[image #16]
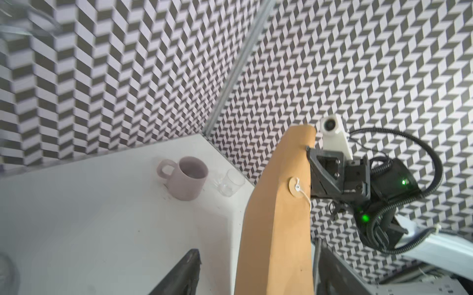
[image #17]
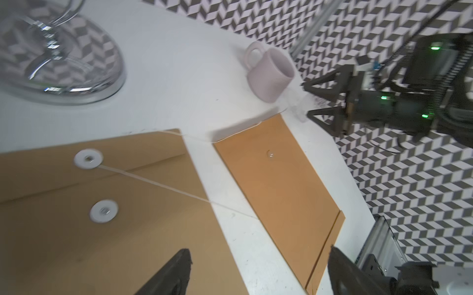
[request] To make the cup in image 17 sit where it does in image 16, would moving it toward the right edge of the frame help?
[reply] no
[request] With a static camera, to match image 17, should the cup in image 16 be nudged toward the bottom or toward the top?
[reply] toward the top
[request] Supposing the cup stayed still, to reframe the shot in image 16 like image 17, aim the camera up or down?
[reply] down
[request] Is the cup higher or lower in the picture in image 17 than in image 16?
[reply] higher
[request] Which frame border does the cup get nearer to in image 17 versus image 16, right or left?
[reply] right
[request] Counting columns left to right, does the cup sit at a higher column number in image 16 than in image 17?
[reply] no
